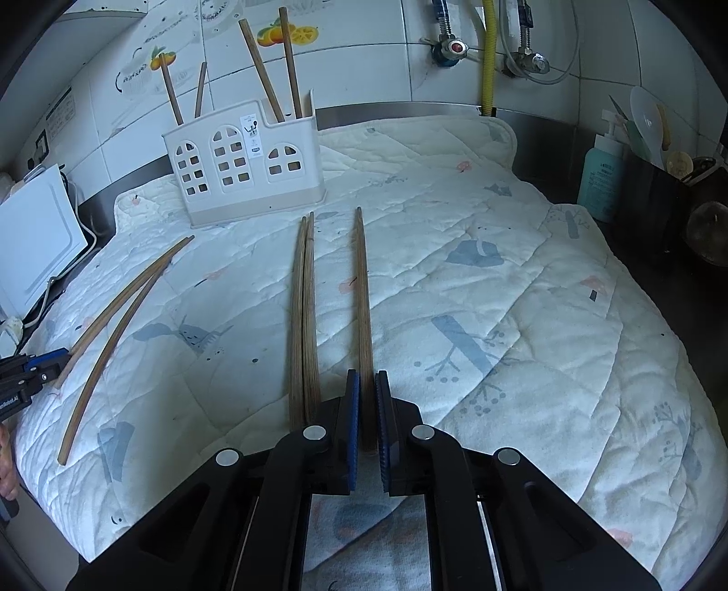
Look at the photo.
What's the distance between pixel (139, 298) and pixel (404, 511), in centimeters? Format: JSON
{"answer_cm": 27.2}
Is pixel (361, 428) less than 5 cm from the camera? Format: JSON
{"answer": false}
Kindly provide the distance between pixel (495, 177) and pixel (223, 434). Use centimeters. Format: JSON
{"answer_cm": 44.1}
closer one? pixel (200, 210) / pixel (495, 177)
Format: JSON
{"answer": "pixel (200, 210)"}
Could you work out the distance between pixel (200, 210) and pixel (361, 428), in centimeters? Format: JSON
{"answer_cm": 34.0}
